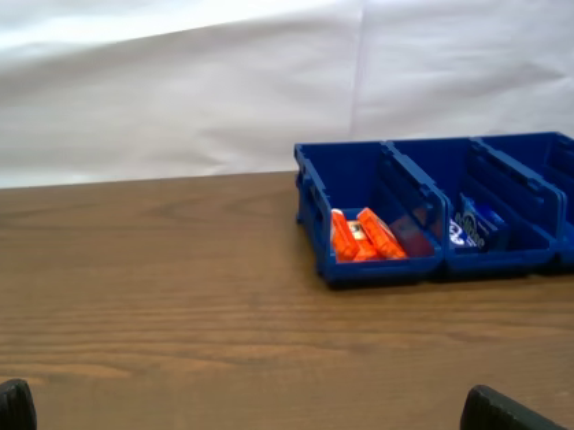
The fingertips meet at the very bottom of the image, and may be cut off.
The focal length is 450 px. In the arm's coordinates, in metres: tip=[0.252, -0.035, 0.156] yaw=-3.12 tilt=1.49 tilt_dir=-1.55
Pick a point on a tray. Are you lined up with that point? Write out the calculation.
Tray: pixel (502, 259)
Where the gripper would land, going straight down: below the image
Offset right in the image: about 0.206 m
Offset up in the image: about 0.267 m
Image right, in the arm's axes = (cos(yaw), sin(yaw)) = (cos(-3.12), sin(-3.12)) = (-1.000, -0.022)
Image up, in the arm's axes = (-sin(yaw), cos(yaw)) = (0.022, -1.000)
Move = offset right * image right + offset up * image up = 0.206 * (-1.000, -0.022) + 0.267 * (0.022, -1.000) = (-0.200, -0.272) m
New position = tip + move = (0.252, -0.035) + (-0.200, -0.272) = (0.052, -0.307) m
Length of the move = sqrt((-0.200)^2 + (-0.272)^2) = 0.338 m
Lined up (within 0.02 m)? 0.338 >= 0.02, so no
